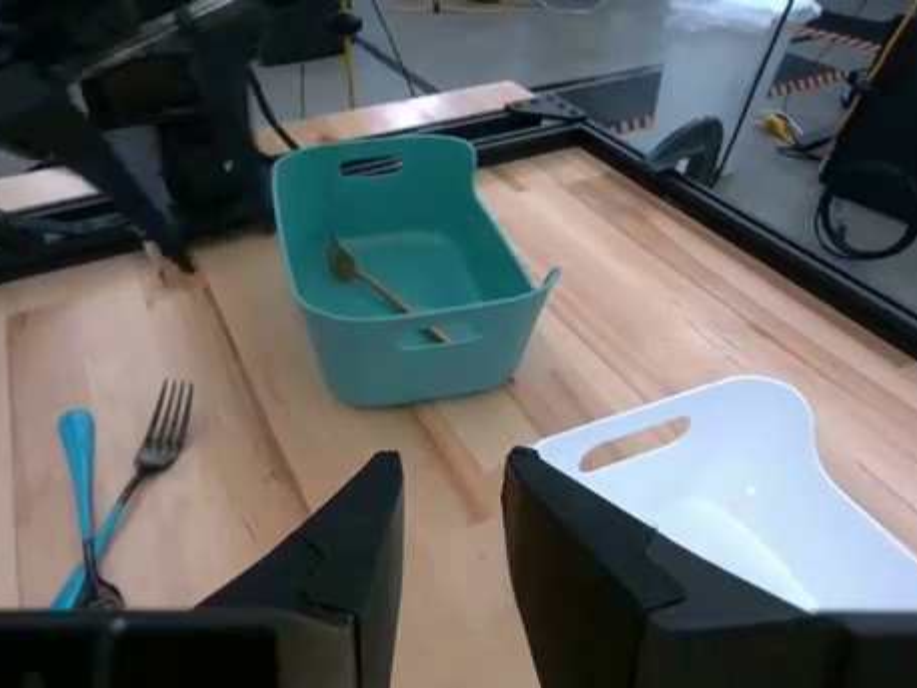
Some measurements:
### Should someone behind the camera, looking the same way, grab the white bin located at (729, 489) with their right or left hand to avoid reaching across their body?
Right

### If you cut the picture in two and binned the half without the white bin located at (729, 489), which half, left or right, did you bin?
Left

